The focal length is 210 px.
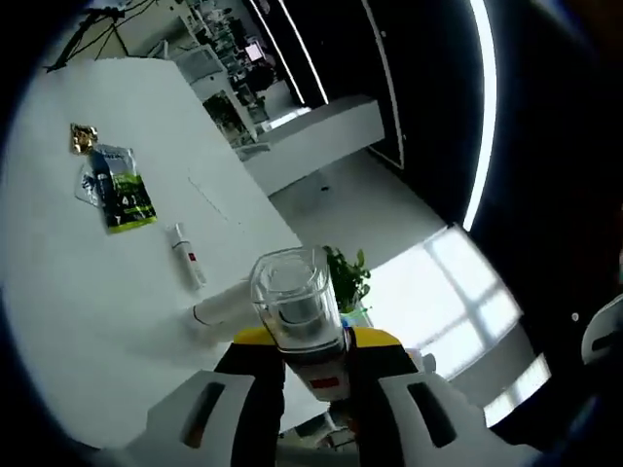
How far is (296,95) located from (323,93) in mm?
1126

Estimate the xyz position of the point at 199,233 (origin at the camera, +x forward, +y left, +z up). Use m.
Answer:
(0.406, 0.260, 0.000)

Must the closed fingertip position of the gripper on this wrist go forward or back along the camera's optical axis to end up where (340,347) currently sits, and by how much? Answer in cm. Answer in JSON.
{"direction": "back", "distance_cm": 4.0}

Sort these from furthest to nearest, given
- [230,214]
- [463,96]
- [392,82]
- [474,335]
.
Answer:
1. [392,82]
2. [474,335]
3. [463,96]
4. [230,214]

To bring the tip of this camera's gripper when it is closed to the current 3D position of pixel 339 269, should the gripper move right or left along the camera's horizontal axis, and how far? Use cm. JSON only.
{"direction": "right", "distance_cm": 12.5}

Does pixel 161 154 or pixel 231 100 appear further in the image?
pixel 231 100

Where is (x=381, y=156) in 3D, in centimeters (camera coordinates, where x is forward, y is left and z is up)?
(385.8, -132.5, 158.8)

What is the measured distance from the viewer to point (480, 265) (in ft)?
6.951

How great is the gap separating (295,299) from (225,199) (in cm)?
65.0

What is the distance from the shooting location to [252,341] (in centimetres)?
8.7

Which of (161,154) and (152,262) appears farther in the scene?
(161,154)

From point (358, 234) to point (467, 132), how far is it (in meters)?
2.093

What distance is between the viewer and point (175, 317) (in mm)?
235

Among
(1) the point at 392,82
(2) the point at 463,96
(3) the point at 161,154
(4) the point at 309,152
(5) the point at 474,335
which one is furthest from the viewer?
(4) the point at 309,152

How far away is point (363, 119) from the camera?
286.7 cm

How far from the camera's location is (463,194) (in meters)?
2.289

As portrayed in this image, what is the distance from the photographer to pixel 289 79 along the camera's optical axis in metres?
4.571

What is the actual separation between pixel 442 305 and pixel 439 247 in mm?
832

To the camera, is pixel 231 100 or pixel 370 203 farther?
pixel 370 203

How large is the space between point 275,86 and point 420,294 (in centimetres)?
589.9

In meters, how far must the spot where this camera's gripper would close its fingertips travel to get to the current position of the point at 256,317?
0.177

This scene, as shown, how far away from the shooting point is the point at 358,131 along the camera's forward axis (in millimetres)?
2998

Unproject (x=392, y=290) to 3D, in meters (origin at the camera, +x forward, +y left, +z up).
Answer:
(2.454, -0.984, -0.726)

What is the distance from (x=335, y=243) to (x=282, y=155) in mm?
1556

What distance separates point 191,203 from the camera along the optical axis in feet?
1.389

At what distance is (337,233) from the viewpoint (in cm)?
313.8

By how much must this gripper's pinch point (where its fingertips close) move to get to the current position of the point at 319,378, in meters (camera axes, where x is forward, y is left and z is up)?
(-0.033, -0.005, -0.028)
